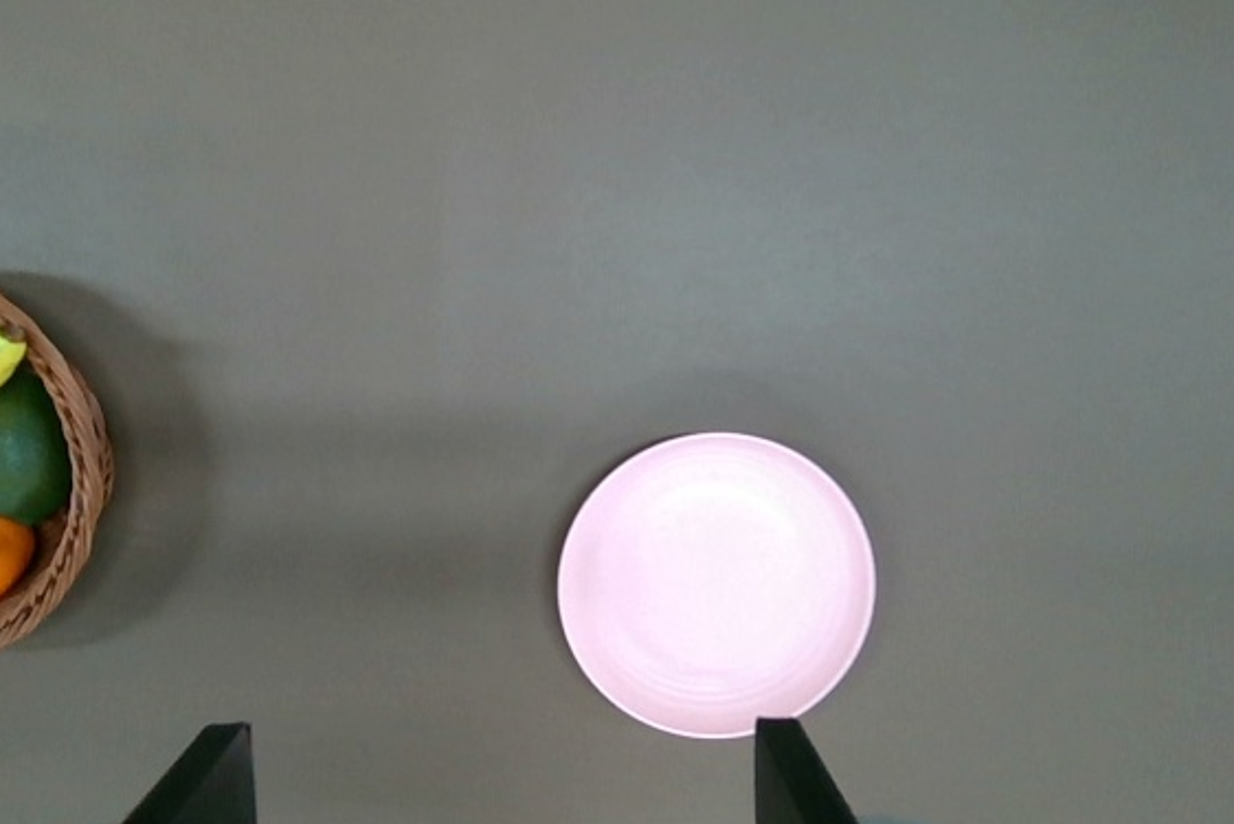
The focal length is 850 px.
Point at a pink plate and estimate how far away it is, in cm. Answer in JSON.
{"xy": [714, 585], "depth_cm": 54.8}
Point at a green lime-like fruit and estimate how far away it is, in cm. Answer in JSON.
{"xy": [12, 444], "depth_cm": 48.1}
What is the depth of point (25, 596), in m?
0.498
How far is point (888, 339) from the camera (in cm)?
53.5
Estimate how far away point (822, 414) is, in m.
0.541
